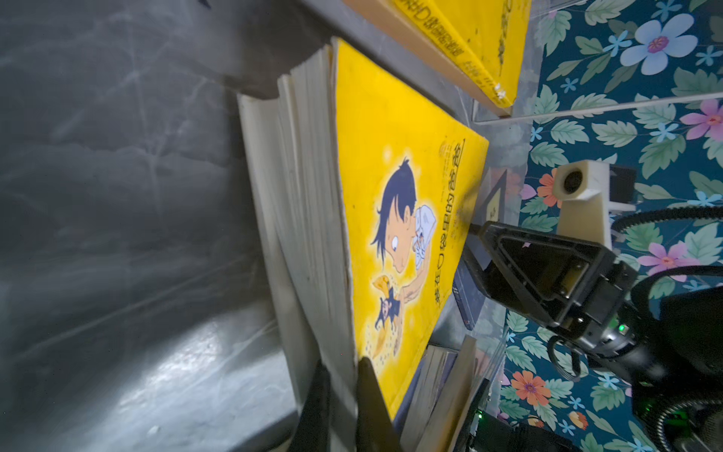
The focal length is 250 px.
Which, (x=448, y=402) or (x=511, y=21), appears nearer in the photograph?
(x=511, y=21)

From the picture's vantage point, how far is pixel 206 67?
0.09 metres

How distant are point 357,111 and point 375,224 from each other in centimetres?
4.0

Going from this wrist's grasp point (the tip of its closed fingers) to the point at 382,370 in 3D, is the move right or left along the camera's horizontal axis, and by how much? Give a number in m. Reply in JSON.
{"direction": "right", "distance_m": 0.017}

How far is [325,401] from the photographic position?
0.234 feet

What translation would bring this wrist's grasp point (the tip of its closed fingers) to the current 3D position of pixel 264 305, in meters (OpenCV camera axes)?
(-0.037, -0.018, 0.022)

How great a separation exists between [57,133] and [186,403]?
9.3cm

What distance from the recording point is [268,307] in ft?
0.39

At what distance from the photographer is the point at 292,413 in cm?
13.9

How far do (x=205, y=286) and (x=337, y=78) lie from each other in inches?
3.24

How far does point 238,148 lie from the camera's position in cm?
9.8

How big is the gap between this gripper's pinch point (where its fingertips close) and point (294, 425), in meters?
0.08

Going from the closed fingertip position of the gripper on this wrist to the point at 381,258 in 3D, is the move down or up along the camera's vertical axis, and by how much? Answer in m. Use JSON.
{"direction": "up", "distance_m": 0.039}

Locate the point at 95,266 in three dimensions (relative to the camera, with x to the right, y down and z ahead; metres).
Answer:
(-0.073, 0.010, 0.073)

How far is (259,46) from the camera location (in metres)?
0.10

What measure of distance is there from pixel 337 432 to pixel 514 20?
0.805ft

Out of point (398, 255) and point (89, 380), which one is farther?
point (398, 255)

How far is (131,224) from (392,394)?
141 millimetres

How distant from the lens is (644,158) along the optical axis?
494mm

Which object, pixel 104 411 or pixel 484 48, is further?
pixel 484 48

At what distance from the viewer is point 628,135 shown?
50.3 centimetres

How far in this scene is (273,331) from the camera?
0.399ft

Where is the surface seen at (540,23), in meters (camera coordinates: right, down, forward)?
(0.359, -0.355, 0.467)

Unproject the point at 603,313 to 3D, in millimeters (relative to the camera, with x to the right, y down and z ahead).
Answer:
(187, 57, 184)

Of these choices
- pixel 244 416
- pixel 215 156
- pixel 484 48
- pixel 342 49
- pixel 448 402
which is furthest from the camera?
pixel 448 402

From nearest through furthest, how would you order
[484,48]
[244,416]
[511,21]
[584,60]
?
[244,416] < [484,48] < [511,21] < [584,60]
